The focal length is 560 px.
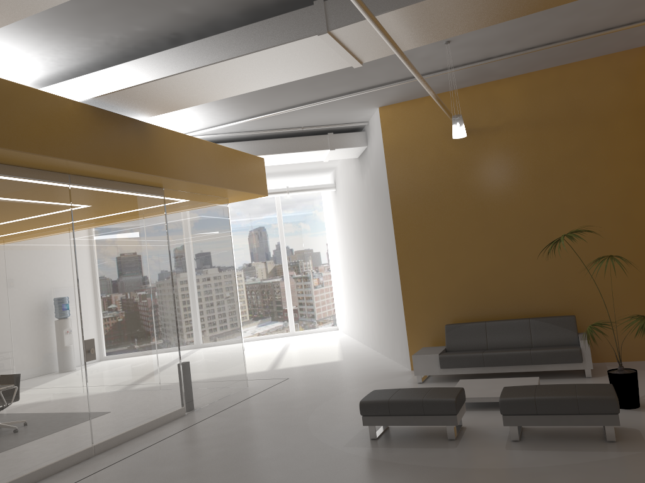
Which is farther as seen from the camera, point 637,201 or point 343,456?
point 637,201

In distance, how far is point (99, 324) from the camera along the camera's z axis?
6723mm

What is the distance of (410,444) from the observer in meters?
5.48

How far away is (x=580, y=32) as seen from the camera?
286 inches

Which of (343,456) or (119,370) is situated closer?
(343,456)

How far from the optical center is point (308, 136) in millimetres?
10591

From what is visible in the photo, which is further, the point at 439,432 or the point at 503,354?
the point at 503,354

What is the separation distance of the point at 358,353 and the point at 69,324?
22.4ft

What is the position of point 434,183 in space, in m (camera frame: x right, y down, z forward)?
(1.84, -0.96, 9.21)

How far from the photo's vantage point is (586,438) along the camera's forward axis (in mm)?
5101

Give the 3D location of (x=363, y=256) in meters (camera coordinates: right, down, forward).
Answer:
(0.89, 0.33, 12.28)

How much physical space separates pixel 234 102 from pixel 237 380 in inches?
177

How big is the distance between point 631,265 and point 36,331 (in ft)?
25.7

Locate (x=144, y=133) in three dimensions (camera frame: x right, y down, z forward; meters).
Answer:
(-2.28, -1.39, 7.17)

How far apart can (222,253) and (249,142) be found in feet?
7.67

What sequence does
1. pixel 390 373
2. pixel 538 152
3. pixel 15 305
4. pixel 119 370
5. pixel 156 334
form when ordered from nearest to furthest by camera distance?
1. pixel 15 305
2. pixel 119 370
3. pixel 156 334
4. pixel 538 152
5. pixel 390 373

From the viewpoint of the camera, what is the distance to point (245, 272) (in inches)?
673

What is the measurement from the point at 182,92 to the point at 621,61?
6293mm

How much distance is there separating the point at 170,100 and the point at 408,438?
15.4ft

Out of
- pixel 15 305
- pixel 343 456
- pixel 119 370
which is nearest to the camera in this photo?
pixel 343 456

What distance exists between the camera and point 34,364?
5842 mm

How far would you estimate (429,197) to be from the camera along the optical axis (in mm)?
9233

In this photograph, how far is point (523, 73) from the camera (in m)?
8.65
